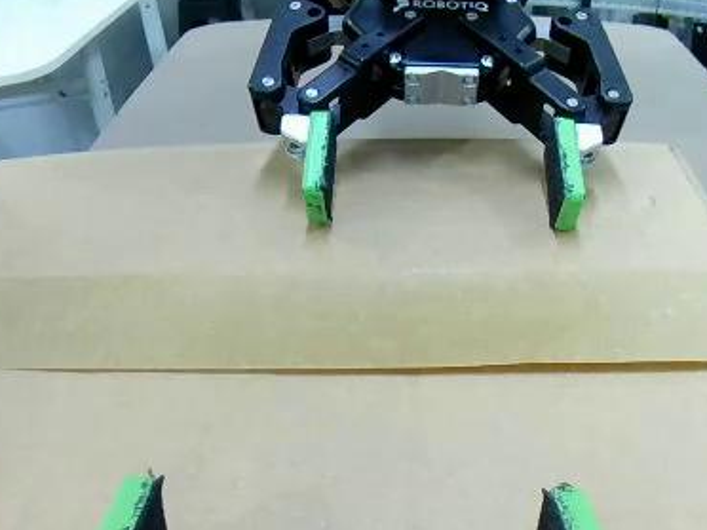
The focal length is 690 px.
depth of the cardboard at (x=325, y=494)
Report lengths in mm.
157

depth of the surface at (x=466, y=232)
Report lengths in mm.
252

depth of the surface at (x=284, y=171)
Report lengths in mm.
291

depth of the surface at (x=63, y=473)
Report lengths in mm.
164

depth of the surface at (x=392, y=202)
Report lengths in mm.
271

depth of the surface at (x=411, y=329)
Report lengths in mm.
209

